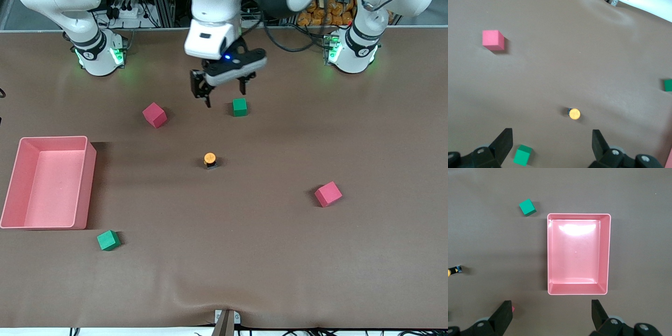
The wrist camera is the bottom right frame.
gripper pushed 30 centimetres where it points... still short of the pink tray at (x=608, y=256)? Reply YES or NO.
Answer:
YES
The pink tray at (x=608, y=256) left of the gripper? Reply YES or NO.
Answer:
NO
